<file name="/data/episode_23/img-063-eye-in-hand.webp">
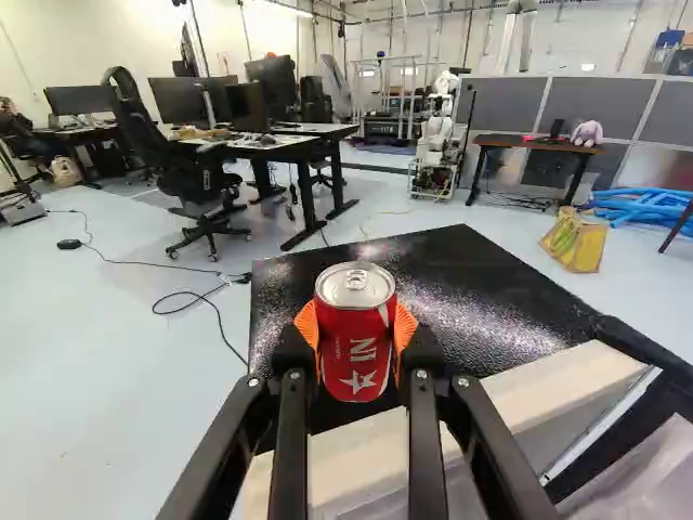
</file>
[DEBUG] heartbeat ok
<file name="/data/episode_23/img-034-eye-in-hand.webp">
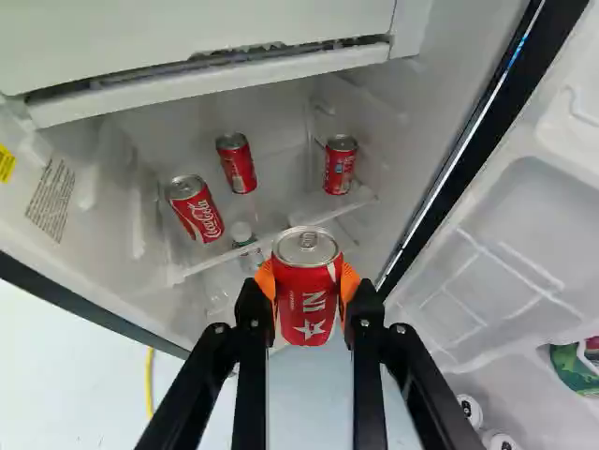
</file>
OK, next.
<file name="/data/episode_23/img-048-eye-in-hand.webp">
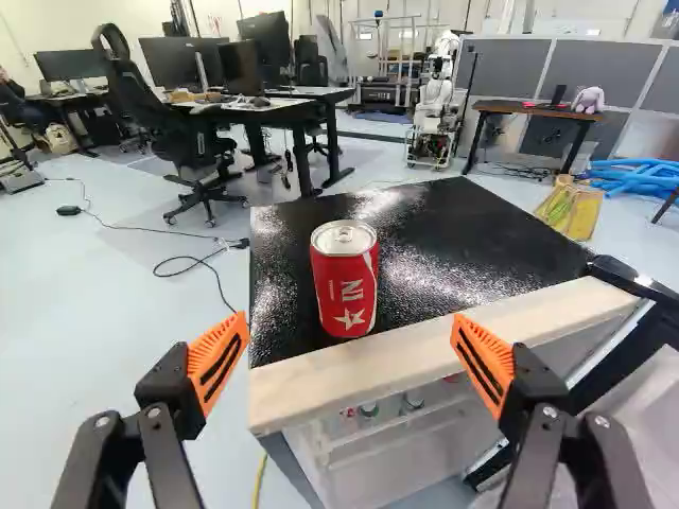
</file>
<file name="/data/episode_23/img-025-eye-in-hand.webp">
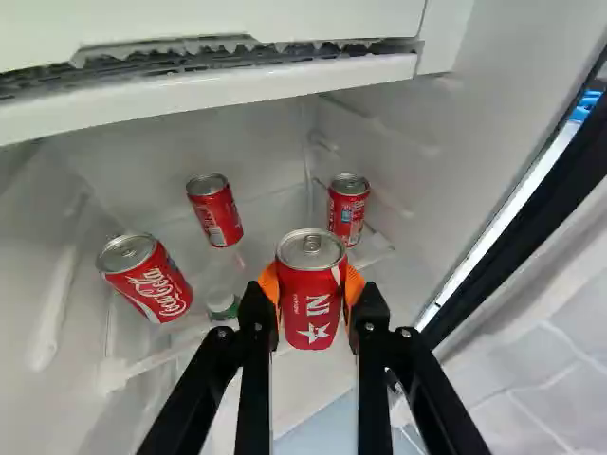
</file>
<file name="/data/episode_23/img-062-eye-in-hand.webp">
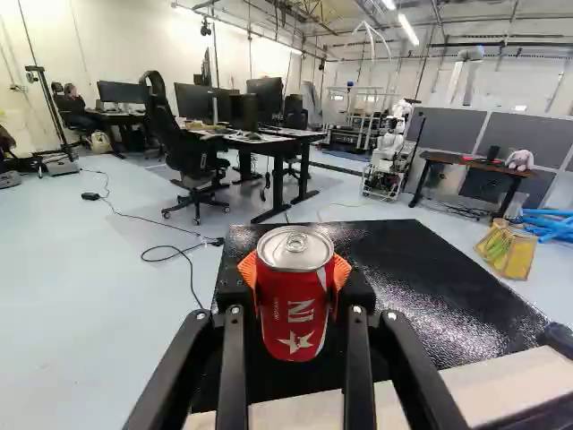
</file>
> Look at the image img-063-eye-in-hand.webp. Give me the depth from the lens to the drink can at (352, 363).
18.1 cm
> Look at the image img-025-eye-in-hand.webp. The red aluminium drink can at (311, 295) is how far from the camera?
16.2 cm
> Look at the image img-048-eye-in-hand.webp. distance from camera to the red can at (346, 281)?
20.8 cm
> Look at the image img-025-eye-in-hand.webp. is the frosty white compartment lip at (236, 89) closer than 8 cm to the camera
no
